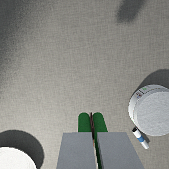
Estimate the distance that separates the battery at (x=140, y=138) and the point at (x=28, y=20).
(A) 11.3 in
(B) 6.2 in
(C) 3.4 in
A
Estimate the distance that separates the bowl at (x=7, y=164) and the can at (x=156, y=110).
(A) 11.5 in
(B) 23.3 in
A
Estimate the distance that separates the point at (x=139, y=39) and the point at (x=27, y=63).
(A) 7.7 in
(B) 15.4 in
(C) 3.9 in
A
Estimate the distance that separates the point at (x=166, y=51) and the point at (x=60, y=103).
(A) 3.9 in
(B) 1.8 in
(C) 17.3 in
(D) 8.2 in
D
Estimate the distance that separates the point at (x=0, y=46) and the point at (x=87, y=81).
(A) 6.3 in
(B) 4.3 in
A
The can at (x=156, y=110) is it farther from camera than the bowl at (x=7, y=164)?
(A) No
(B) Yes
A
